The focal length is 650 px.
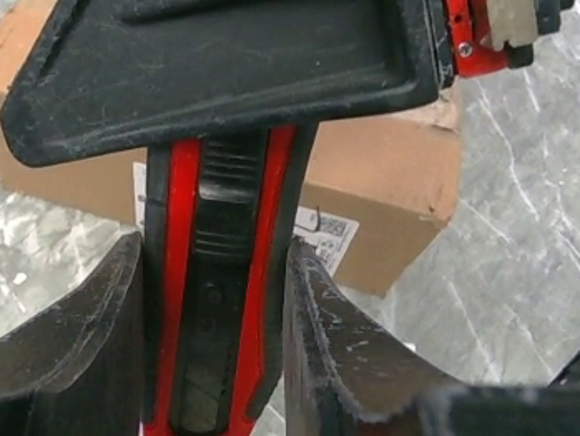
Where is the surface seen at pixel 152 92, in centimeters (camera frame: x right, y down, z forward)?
(-2.5, -2.3, 11.5)

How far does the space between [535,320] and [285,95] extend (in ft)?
1.26

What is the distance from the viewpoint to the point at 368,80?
0.10m

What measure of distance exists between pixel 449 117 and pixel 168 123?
28.7 centimetres

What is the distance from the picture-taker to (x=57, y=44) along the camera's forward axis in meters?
0.11

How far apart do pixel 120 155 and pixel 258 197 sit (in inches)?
9.45

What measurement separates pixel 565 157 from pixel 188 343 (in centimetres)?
45.3

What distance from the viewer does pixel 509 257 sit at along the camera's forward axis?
46.6 centimetres

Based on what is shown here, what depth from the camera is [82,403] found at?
7.1 cm

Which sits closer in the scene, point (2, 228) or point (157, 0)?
point (157, 0)

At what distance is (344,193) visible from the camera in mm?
341

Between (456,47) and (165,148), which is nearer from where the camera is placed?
(456,47)

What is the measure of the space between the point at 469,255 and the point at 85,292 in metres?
0.39

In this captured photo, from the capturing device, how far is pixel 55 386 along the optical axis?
6.8 centimetres

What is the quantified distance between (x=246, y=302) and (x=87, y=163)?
258 millimetres

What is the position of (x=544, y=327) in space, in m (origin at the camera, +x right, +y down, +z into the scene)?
(0.168, 0.071, 0.445)

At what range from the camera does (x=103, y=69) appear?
0.375 ft

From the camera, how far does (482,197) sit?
0.49m

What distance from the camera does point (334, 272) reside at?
413 millimetres

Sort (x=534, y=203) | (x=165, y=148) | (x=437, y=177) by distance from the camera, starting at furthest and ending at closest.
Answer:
(x=534, y=203) > (x=437, y=177) > (x=165, y=148)

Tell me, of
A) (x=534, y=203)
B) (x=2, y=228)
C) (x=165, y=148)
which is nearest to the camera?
(x=165, y=148)

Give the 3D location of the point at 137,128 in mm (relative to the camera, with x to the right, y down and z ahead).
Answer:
(-28, -16, 117)

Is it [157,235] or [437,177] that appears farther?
[437,177]
